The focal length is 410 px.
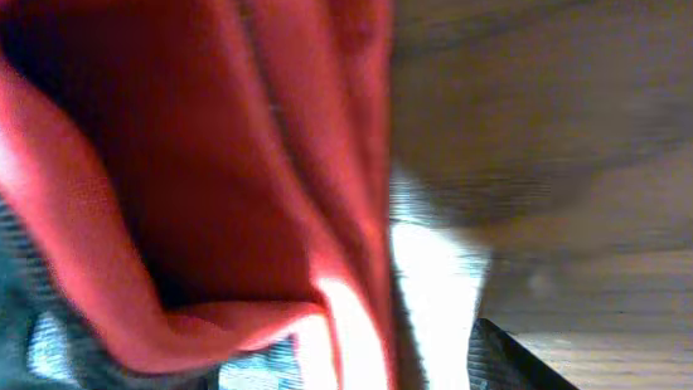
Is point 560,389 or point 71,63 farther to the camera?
point 71,63

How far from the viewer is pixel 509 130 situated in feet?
0.273

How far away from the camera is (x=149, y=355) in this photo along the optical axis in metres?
0.063

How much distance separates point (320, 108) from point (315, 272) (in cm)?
3.5

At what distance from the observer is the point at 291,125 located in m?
0.082

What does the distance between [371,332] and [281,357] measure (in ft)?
0.078

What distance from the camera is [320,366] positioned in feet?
0.318

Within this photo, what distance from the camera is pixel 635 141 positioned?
3.08 inches

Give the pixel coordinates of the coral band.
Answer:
(173, 165)

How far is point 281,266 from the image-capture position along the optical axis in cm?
8.9

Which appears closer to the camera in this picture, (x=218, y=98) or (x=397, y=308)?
(x=218, y=98)

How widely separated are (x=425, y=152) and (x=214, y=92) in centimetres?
4.5

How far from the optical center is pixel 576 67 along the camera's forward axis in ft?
0.251

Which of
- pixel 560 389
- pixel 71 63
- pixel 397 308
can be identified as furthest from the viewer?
pixel 397 308

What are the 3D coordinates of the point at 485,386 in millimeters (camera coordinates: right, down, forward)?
(29, 39, 83)

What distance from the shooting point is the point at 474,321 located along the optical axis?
10.0 cm

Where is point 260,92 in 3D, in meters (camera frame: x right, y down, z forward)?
(-0.017, -0.020, 0.080)

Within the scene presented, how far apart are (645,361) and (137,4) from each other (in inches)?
5.24
